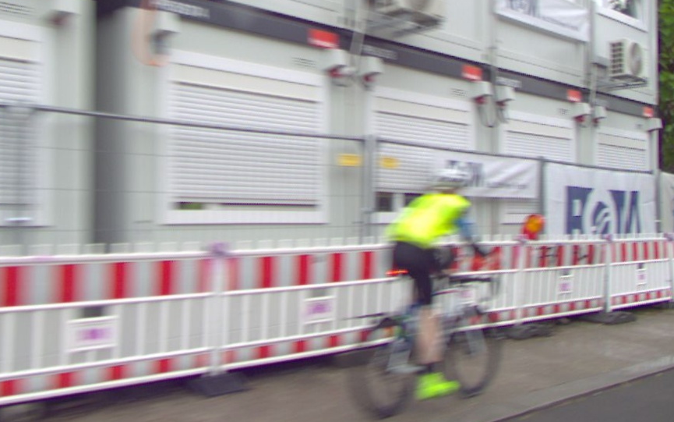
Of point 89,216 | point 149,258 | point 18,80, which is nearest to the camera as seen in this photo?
point 18,80

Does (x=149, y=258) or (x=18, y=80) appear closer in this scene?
(x=18, y=80)

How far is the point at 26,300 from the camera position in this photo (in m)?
4.66

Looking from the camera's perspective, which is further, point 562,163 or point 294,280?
point 562,163

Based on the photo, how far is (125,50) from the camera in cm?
561

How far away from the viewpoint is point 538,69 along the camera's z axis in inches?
394

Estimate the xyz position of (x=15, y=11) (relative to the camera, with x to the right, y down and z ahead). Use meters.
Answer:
(-2.12, -1.27, 4.84)

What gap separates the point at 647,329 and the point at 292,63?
5763 mm

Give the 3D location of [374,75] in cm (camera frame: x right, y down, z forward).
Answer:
(34, -127, 764)

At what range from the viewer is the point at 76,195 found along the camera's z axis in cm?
613

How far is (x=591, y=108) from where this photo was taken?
1078 centimetres

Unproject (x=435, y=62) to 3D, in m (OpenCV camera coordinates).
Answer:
(1.00, -1.50, 8.30)

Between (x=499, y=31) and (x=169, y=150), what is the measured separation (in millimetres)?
4925

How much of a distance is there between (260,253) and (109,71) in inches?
71.2

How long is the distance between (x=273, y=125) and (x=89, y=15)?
1.78m

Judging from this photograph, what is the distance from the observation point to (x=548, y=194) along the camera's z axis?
988cm

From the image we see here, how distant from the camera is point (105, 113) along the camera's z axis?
18.9 feet

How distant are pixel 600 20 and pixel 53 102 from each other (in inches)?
330

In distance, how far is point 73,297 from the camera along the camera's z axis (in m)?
4.89

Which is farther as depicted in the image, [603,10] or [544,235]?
[603,10]

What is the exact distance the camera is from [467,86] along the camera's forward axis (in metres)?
8.88

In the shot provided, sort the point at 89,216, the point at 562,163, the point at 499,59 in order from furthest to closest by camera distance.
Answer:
the point at 562,163, the point at 499,59, the point at 89,216

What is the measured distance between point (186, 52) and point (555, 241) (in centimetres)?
546
